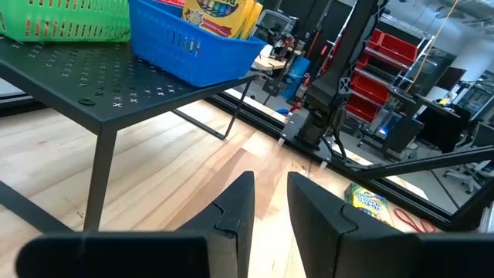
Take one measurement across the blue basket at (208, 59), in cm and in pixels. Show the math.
Physical size ≈ 15.0 cm
Edges: (130, 24), (247, 70)
Size in pixels = √((247 - 130)² + (70 - 24)²) = 126 px
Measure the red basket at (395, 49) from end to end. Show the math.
Physical size ≈ 51.0 cm
Edges: (381, 42), (415, 57)
Size in pixels = √((415 - 381)² + (57 - 42)²) = 37 px
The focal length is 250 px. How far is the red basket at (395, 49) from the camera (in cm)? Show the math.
Depth = focal length · physical size / size in pixels = 250 · 51.0 / 37 = 344.6 cm
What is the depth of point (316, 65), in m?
3.648
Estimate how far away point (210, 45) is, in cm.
22.8
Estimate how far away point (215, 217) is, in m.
0.066
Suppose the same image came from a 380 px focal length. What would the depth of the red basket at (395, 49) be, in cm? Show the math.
Depth = focal length · physical size / size in pixels = 380 · 51.0 / 37 = 523.8 cm
